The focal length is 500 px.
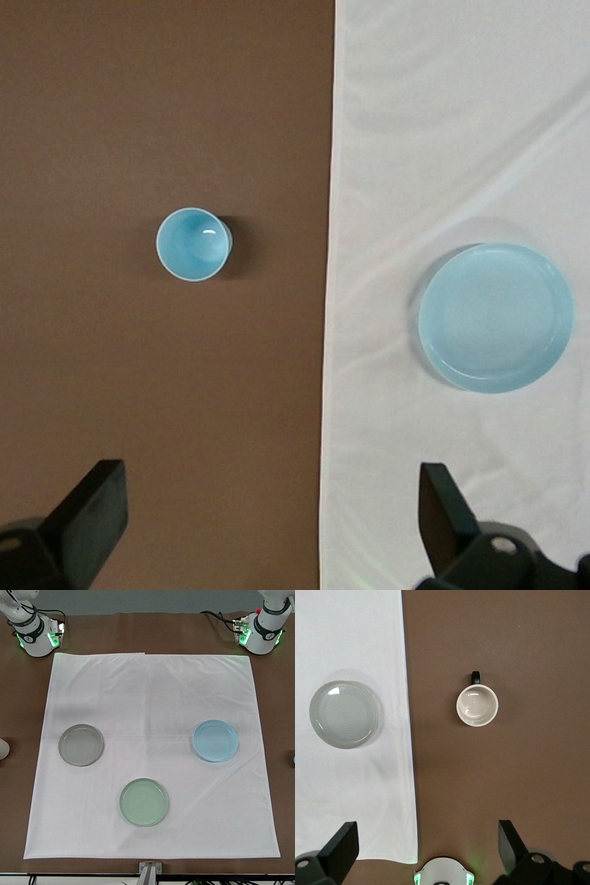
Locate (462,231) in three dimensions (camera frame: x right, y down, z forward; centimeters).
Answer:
(20.1, -7.5, 59.1)

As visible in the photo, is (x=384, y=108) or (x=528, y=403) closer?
(x=384, y=108)

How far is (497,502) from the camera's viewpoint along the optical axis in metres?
0.642

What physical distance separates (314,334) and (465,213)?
0.233 m

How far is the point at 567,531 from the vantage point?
0.644m

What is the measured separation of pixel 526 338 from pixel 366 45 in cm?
39.5

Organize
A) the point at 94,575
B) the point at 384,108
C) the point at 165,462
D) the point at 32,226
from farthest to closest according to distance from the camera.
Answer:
the point at 165,462, the point at 32,226, the point at 384,108, the point at 94,575

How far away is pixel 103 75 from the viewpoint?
583mm

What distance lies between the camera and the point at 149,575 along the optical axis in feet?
2.234

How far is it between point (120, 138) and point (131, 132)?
0.015 metres

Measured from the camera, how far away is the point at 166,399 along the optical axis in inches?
25.18

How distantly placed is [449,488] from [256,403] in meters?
0.521

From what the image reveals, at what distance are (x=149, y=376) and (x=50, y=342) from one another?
0.132 m

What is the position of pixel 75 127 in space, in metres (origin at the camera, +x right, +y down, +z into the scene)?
(-0.260, -0.199, 0.593)

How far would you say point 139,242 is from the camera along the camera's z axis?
0.611 m

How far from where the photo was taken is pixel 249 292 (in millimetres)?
614

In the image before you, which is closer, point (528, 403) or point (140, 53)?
point (140, 53)

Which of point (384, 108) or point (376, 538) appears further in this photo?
point (376, 538)

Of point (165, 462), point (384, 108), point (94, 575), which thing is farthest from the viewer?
point (165, 462)

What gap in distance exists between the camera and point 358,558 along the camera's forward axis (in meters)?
0.664

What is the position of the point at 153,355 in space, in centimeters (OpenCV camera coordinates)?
(-17.9, 7.7, 63.2)

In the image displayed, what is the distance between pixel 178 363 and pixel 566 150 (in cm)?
53.3

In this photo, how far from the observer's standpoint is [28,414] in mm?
650
